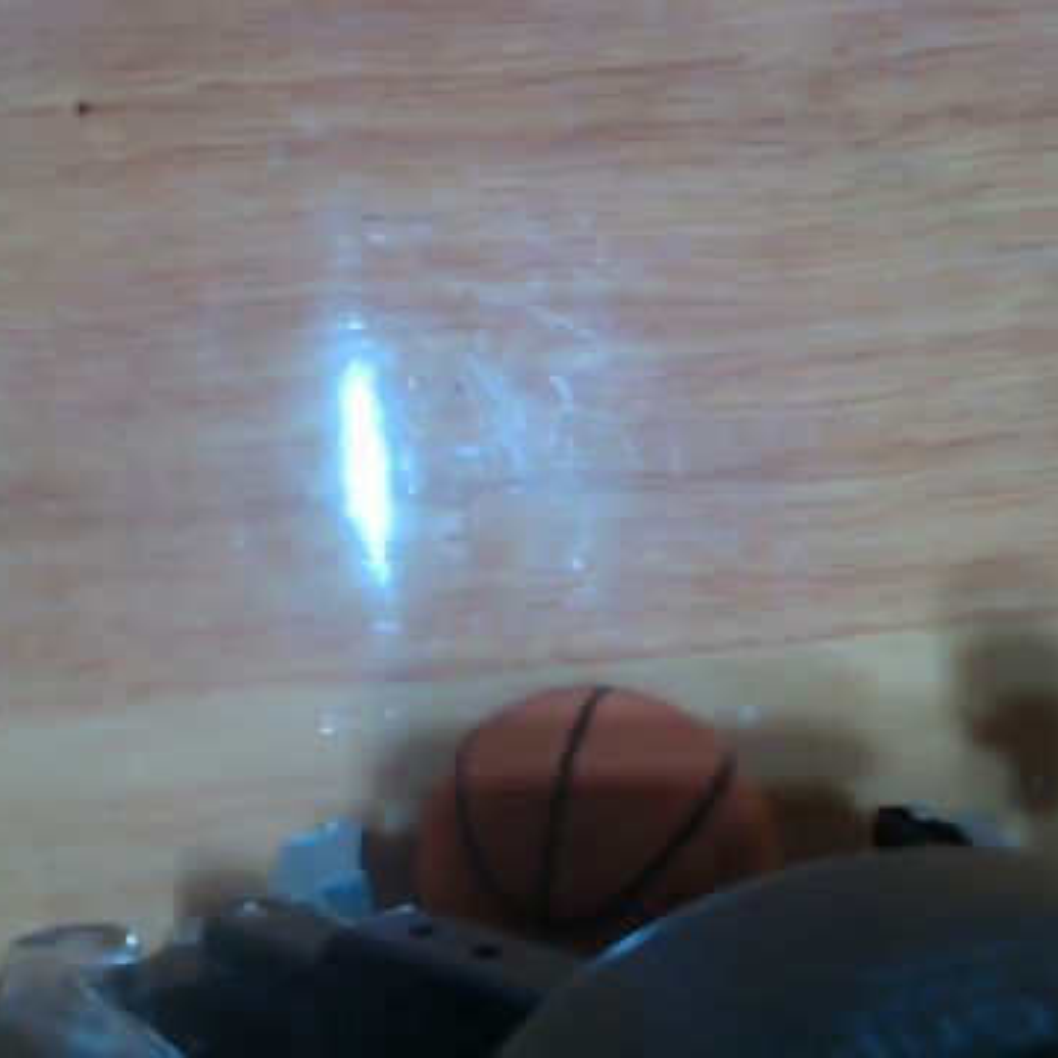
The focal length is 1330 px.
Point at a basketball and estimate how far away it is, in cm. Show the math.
Position in the image: (592, 812)
Edges: (419, 891), (723, 750)
Span in pixels = sqrt((723 - 419)^2 + (891 - 750)^2) = 335 px
Actual span ≈ 5.5 cm
Depth = focal length * actual span / span in pixels = 1330 * 5.5 / 335 = 21.8 cm
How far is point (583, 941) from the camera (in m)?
0.201
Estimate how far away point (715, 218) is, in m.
0.267
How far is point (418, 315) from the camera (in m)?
0.267
